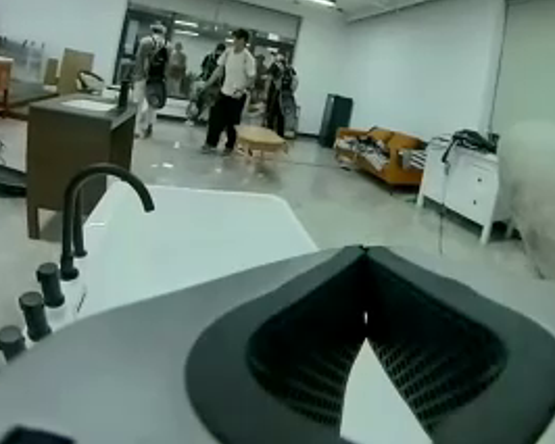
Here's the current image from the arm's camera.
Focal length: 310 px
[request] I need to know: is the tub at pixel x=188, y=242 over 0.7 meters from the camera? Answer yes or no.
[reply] Yes
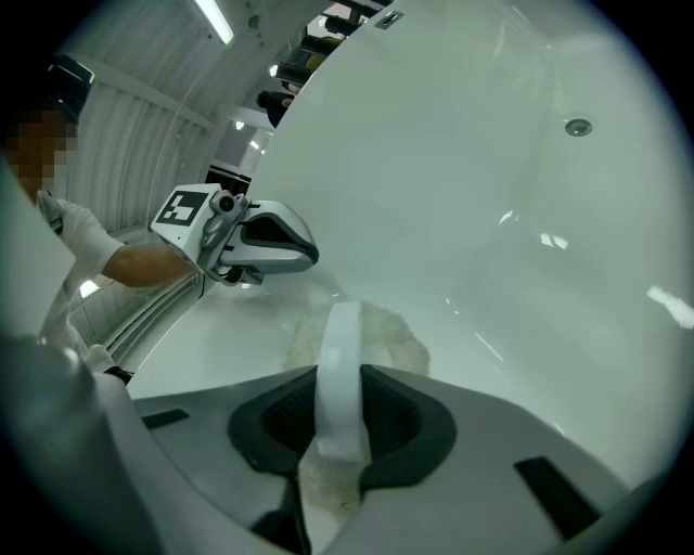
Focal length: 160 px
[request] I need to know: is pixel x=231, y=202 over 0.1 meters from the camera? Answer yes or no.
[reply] Yes
